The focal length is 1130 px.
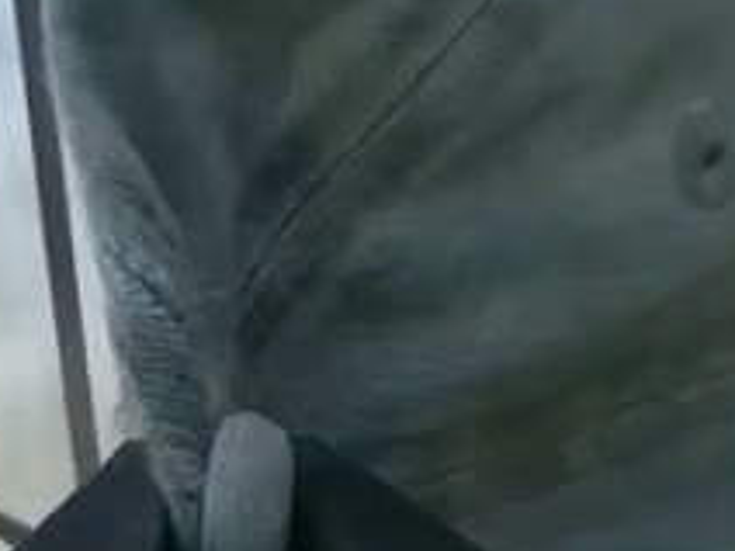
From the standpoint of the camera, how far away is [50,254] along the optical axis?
1812 millimetres

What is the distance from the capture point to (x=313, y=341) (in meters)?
0.119

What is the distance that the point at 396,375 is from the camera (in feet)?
0.403

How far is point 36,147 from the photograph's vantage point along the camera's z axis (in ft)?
5.763

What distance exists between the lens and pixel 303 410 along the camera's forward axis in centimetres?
11.9

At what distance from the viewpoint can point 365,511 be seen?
0.087 meters

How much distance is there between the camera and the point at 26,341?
191.8 centimetres
